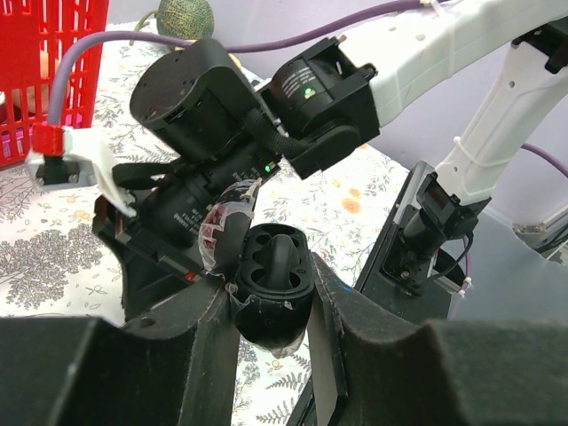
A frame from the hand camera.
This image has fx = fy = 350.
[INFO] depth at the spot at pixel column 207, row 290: 9.8 centimetres.
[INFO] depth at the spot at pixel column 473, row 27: 24.2 centimetres.
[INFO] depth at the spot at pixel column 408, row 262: 53.4 centimetres.
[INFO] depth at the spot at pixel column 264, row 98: 27.9 centimetres.
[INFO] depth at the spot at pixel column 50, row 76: 37.1 centimetres.
